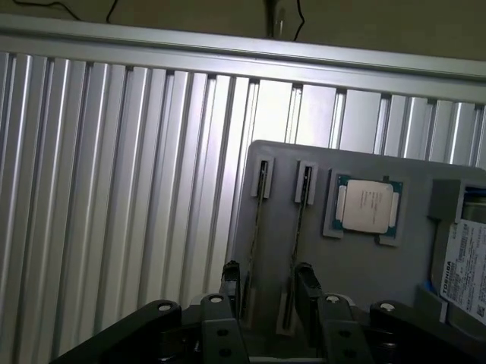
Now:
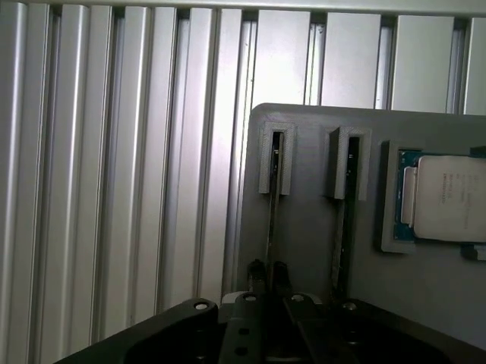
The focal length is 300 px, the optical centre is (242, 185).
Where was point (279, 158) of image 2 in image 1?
[263, 176]
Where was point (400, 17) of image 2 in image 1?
[348, 90]
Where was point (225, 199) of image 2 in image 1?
[231, 197]
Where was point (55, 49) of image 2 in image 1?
[127, 95]
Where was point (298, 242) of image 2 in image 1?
[274, 227]
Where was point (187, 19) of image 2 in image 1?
[214, 81]
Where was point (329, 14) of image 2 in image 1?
[304, 85]
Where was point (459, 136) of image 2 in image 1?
[377, 168]
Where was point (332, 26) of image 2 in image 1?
[306, 93]
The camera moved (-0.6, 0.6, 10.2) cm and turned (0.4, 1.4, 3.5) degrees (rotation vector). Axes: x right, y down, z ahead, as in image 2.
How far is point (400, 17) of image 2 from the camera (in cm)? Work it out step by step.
Match in image 1: (348, 90)
Lens distortion: small
Without the rotation = (348, 90) rotated by (-0.4, -1.4, -3.5) degrees = (334, 87)
Shift in y = 87 - 17 = 70 px
Pixels from centre = 87 - 185 = -98 px
Depth = (focal length * move down - pixels from centre * move ahead) / shift = (300 * 0.6 - (-98) * 10.2) / 70 = (180 - (-999.6)) / 70 = 1179.6 / 70 = 16.9 cm
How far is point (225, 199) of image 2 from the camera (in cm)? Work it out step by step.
Match in image 1: (231, 197)
Lens distortion: small
Without the rotation = (231, 197) rotated by (-0.4, -1.4, -3.5) degrees = (224, 200)
Shift in x = 224 - 225 = -1 px, too small to triangulate
Estimated depth ≈ 17.5 cm
